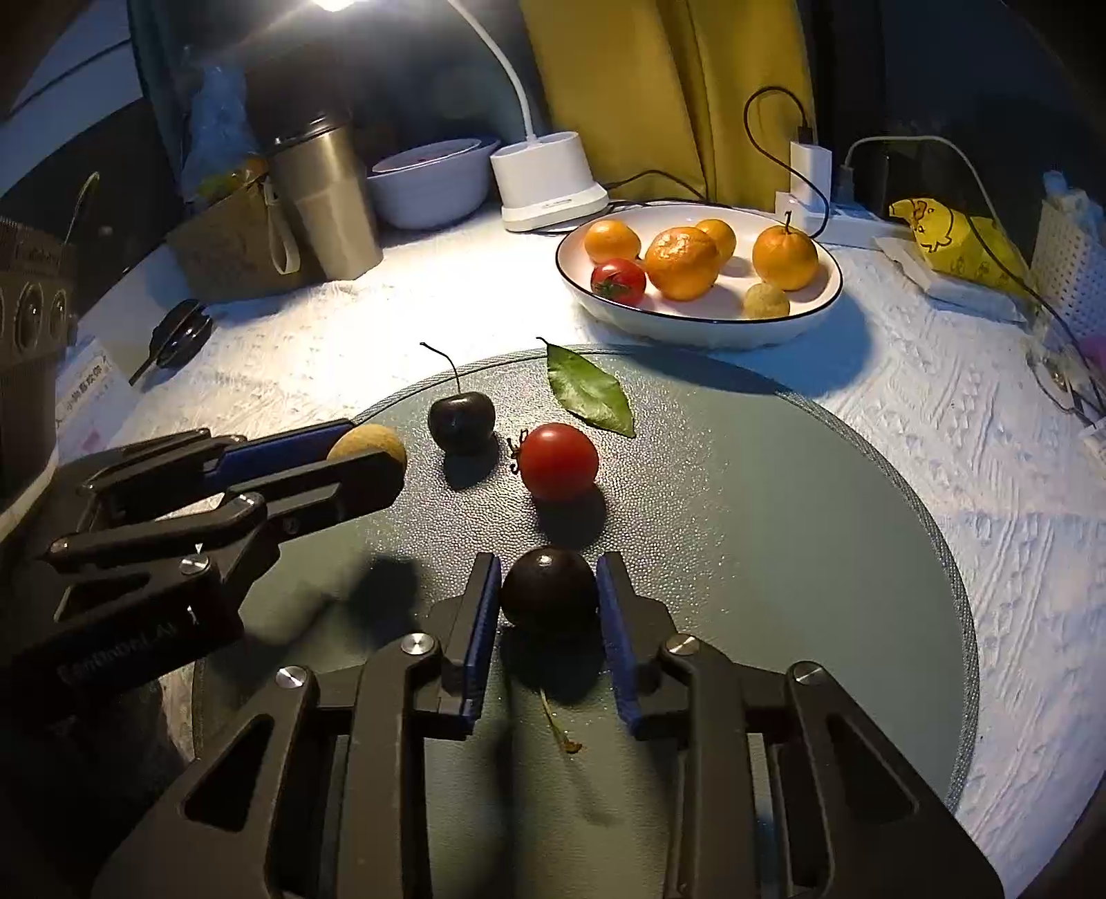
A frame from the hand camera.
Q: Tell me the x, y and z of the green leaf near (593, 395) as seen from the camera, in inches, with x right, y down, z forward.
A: (0.8, -1.0, 7.4)
